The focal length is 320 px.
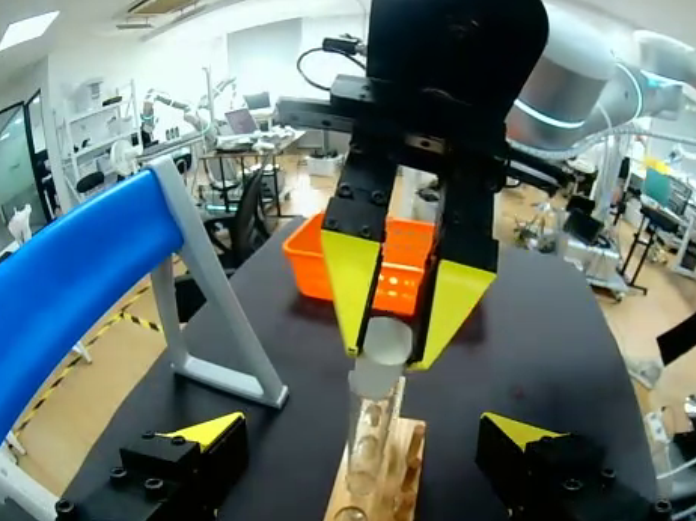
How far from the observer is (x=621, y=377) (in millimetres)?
325

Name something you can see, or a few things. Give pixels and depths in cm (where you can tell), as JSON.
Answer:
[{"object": "small whitish stopper", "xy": [380, 339], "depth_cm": 11.1}, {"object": "tube", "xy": [368, 444]}]

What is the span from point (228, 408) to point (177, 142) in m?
3.219

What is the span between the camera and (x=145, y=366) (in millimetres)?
1302

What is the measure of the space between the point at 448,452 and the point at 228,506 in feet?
0.753

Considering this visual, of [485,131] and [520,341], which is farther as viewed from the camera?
[520,341]

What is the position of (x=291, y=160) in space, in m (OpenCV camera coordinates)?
(-0.853, -1.532, 4.648)

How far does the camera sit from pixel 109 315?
5.374ft

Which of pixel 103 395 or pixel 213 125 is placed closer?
pixel 103 395

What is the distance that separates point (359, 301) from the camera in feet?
0.349

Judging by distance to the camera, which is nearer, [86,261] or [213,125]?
[86,261]

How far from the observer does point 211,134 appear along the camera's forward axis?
2.473 meters

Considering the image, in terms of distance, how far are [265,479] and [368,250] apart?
272mm

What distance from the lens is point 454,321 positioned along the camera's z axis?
101 mm

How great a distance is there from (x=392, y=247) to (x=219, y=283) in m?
0.356

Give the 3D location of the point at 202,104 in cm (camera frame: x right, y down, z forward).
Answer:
(-143.6, -159.2, 268.4)

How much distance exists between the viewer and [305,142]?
5.237 meters

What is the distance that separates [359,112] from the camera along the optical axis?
0.429 ft
